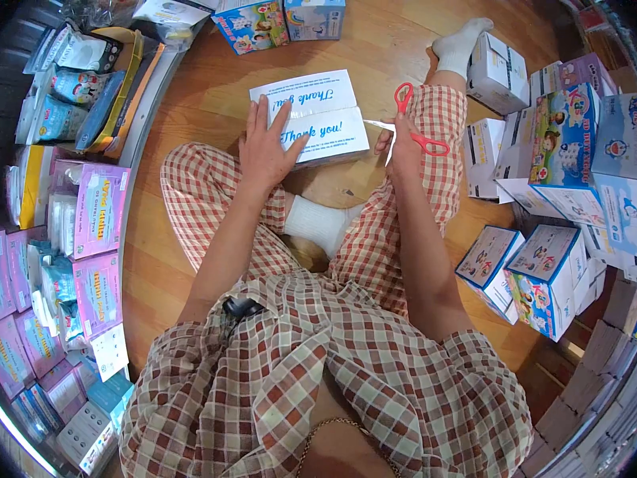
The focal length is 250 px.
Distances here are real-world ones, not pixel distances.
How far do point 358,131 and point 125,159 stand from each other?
499 mm

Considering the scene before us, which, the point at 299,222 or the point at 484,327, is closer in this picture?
the point at 299,222

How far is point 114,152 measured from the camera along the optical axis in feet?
1.18

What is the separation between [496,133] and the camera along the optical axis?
0.40 m

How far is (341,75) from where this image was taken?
0.37 metres

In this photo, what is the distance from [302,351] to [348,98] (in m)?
0.40

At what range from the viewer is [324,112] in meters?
0.39

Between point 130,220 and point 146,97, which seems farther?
point 130,220

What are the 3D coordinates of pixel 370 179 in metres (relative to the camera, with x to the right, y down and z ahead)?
(0.120, -0.138, 0.544)

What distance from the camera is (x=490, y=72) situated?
14.61 inches

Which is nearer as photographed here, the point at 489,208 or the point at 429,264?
the point at 429,264

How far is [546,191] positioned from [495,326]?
0.55m

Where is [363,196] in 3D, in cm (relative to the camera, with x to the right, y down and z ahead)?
(10.3, -9.7, 55.0)

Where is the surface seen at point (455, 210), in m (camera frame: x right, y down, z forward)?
(0.263, -0.055, 0.417)

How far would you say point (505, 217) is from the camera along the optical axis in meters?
0.55

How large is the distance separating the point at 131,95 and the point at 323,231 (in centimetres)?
50.6

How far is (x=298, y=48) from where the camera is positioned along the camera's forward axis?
0.48m

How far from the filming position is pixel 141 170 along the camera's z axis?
1.746 ft

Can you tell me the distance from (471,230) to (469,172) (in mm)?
151

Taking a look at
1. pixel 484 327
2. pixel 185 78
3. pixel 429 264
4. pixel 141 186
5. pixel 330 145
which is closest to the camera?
pixel 429 264

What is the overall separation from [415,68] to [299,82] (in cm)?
34.7

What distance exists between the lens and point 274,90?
0.38 m

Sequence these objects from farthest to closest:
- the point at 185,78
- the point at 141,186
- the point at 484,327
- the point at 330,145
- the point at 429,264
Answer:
the point at 484,327 → the point at 141,186 → the point at 185,78 → the point at 330,145 → the point at 429,264
